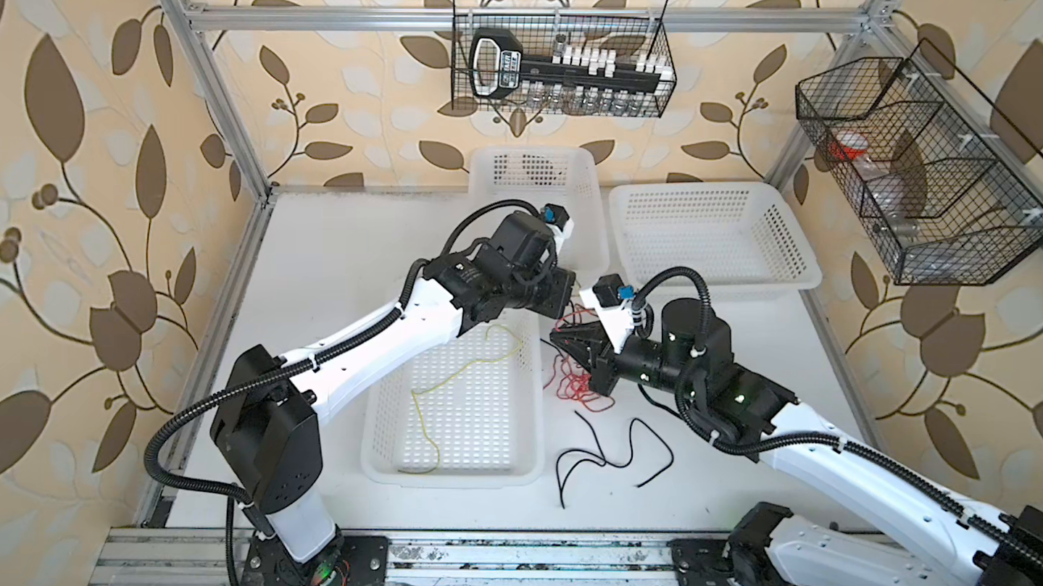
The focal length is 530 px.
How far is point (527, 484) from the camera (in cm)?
73.3
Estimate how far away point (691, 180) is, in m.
1.229
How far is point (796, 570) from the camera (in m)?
0.603
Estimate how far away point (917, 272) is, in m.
0.666
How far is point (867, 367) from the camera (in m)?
0.955
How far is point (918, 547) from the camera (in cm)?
44.6
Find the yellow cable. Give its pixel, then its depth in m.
(507, 356), 0.949 m
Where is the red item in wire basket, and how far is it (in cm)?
(853, 153), 82.1 cm
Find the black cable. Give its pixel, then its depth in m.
(569, 458), 0.840 m
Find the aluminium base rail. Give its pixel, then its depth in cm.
(591, 568), 76.2 cm
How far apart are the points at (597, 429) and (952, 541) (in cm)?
49.5
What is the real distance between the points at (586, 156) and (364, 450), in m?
0.737
